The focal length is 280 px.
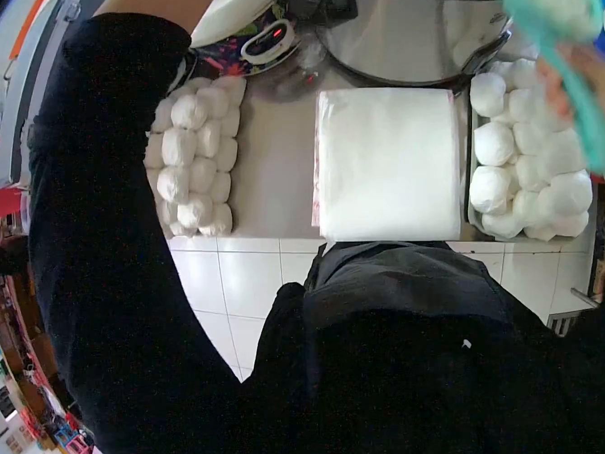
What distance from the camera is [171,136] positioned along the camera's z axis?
48.1 cm

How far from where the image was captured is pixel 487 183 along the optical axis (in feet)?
1.278

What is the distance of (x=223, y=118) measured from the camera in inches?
20.24

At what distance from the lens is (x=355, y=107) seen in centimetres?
49.1

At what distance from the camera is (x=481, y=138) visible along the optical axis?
0.403 meters

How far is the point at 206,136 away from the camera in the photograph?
1.614 feet

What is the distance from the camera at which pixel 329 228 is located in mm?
532

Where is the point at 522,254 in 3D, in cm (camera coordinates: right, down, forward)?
(113.2, 13.6, 111.2)

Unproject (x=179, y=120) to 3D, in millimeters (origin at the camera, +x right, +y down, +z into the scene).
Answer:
(-249, -203, 479)

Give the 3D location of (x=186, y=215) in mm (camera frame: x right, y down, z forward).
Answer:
(-237, -25, 530)

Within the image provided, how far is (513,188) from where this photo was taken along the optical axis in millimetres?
384

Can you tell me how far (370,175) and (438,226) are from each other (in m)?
0.160

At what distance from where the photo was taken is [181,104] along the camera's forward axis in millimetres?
463
